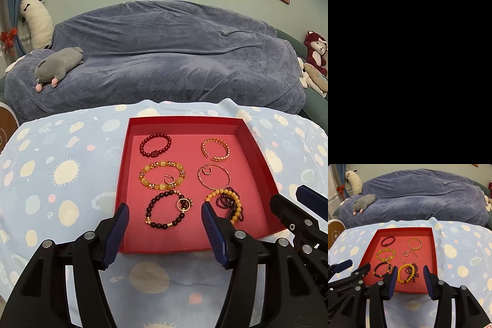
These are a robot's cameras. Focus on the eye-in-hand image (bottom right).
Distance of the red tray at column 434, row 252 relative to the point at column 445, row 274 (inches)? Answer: Approximately 3.1in.
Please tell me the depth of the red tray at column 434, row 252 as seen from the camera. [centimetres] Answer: Around 23.0cm.
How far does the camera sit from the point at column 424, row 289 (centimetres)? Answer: Roughly 19.8cm.
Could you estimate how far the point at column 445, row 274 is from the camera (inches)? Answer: Around 8.5in.
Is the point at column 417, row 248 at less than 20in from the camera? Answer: Yes.
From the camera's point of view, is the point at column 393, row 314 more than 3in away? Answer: Yes.
